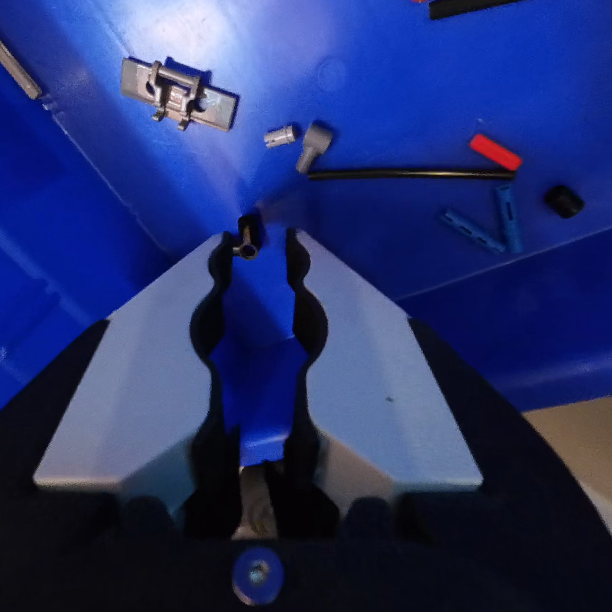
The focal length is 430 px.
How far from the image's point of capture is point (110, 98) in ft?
0.445

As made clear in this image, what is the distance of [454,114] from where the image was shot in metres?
0.130

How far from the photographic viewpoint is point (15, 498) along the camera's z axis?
5.9cm

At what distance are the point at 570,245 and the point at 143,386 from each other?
0.466ft

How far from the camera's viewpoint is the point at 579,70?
121mm

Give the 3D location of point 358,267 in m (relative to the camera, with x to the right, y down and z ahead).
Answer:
(0.019, -0.016, 0.168)

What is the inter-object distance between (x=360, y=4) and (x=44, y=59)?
0.104 m

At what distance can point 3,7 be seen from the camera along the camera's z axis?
0.121m

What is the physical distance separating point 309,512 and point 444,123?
0.405 ft

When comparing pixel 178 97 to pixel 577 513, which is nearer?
pixel 577 513

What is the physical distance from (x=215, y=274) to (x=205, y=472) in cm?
5.2

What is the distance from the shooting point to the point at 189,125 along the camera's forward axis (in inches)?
5.47

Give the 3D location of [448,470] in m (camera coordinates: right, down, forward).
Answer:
(0.021, 0.024, 0.069)

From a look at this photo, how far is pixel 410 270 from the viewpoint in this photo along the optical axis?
16.6cm

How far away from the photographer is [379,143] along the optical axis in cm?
13.7
